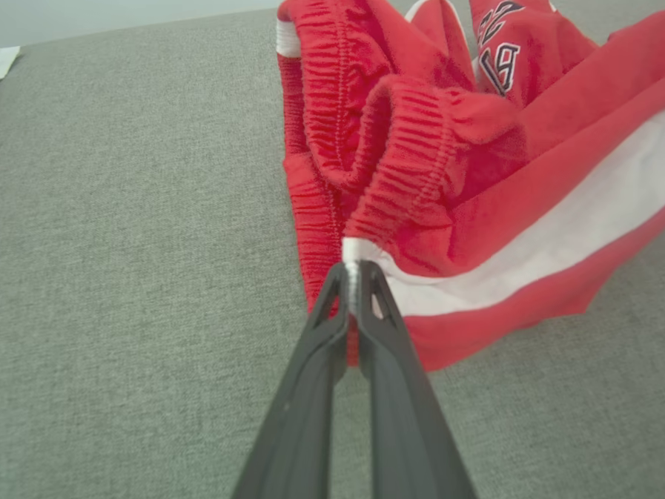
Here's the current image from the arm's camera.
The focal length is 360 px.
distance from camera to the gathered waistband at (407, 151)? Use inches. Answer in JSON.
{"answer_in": 3.9}
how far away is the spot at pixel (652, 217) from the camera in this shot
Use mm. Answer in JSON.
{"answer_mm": 127}
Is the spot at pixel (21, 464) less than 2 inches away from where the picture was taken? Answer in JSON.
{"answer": false}
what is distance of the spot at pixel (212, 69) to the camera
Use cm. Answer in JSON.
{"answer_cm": 25.0}
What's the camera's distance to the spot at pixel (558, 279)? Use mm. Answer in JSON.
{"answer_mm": 122}
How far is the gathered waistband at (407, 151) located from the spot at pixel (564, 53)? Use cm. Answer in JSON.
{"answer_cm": 12.2}
